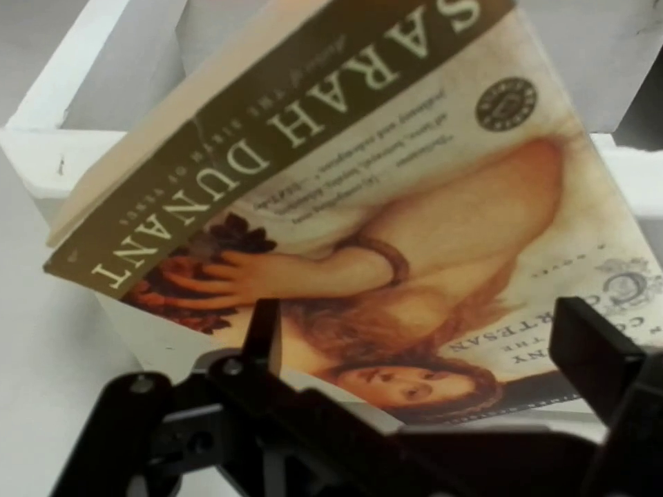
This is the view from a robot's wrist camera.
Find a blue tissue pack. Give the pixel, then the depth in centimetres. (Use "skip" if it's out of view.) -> skip
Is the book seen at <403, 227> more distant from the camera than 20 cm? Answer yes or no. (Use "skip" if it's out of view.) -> no
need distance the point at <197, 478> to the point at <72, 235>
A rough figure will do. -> 21 cm
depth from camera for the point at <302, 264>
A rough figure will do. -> 15 cm
